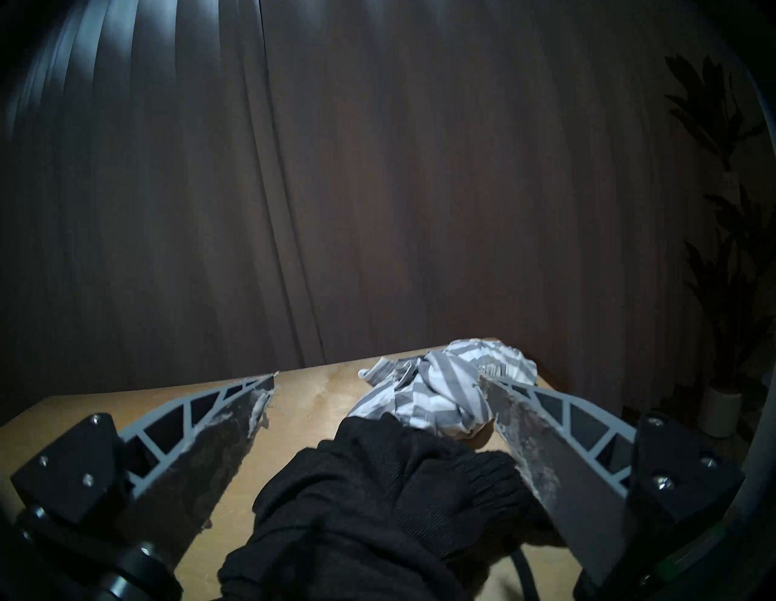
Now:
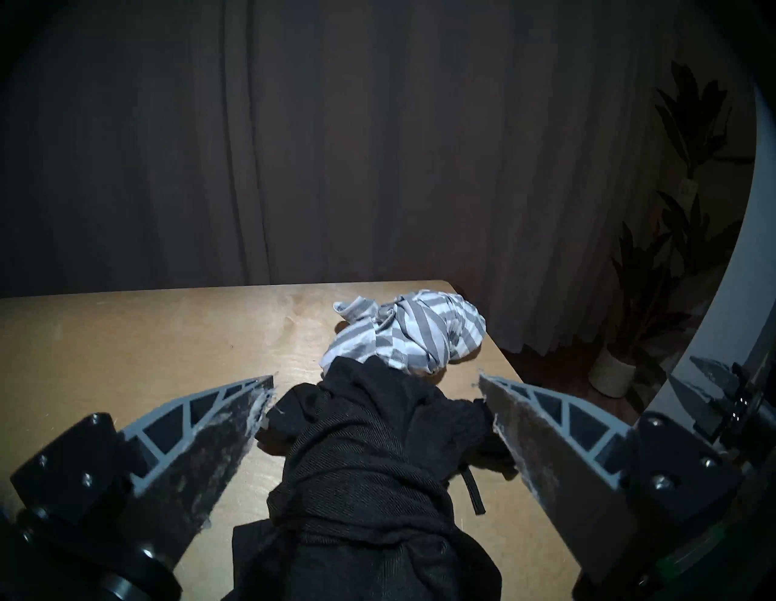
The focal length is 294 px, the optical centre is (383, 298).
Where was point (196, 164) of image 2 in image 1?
[251, 274]
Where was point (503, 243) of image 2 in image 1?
[564, 295]
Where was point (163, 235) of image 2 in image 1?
[227, 340]
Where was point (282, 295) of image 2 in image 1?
[318, 375]
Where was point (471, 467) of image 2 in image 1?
[524, 546]
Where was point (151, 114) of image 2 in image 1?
[207, 235]
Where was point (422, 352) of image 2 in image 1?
[451, 406]
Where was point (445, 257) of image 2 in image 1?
[503, 322]
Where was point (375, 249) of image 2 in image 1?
[426, 327]
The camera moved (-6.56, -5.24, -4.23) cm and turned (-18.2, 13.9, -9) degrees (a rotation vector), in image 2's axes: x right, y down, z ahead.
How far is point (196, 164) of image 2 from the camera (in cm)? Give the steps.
In image 1: (251, 274)
Lens distortion: too large to triangulate
Depth by eye ≈ 83.9 cm
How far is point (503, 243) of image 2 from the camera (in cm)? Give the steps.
In image 1: (564, 295)
Lens distortion: too large to triangulate
Depth by eye ≈ 122.9 cm
